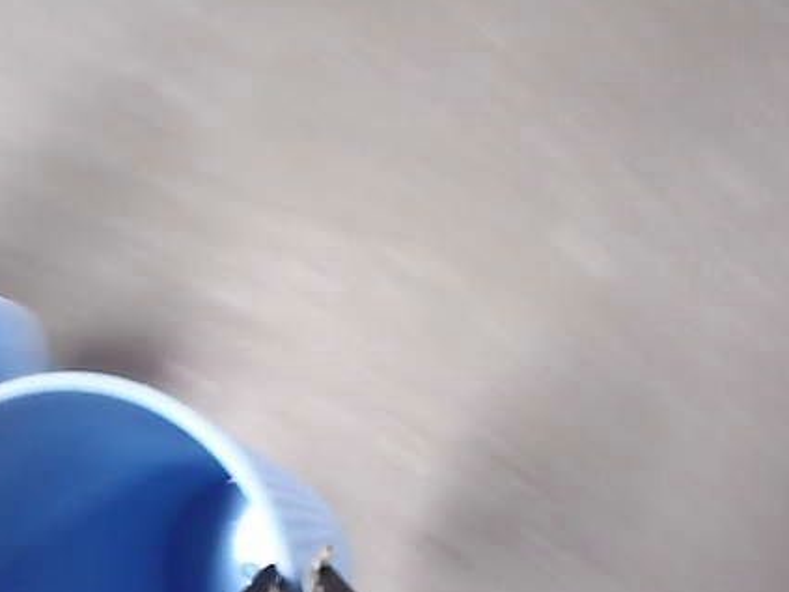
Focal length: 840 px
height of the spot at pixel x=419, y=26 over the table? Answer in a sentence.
Relative to the table, the height of the spot at pixel x=419, y=26 is 0 mm.

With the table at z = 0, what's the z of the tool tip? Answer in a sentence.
The tool tip's height over the table is 260 mm.

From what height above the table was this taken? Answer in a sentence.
The lens's height over the table is 390 mm.

